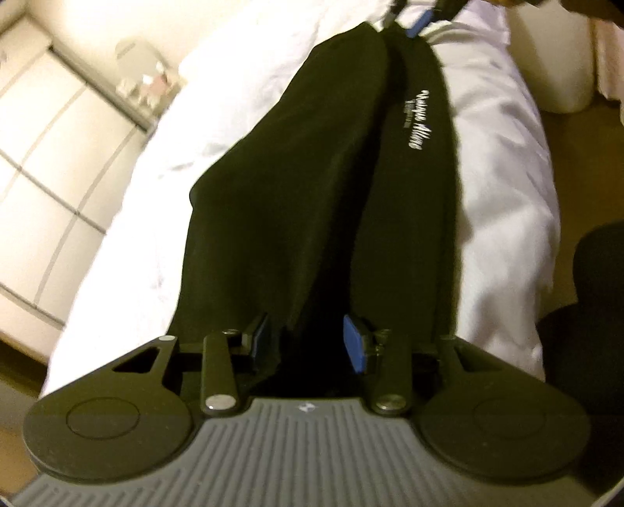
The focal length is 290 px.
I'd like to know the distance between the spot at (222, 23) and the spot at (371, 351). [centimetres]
171.3 centimetres

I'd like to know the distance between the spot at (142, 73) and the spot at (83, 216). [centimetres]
114.2 centimetres

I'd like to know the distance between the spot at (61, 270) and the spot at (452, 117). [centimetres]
238.2 centimetres

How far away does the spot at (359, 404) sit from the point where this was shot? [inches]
2.5 inches

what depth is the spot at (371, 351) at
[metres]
0.093 metres

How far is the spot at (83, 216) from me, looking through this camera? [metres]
1.746 metres

